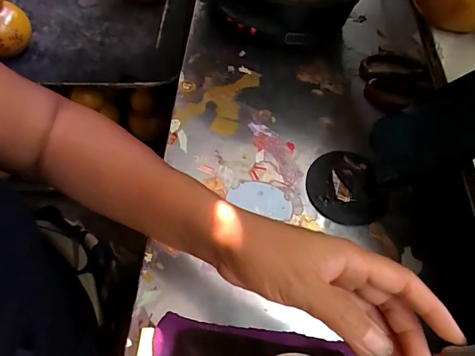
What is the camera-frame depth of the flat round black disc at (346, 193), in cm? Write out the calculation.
Opposite edges: (305, 190), (383, 191)
Real size across the line of sight ≈ 8.8 cm
Apparent size = √((383 - 305)² + (191 - 190)²) = 78 px
Focal length ≈ 370 px
Distance = focal length · real size / apparent size = 370 · 8.8 / 78 = 41.7 cm
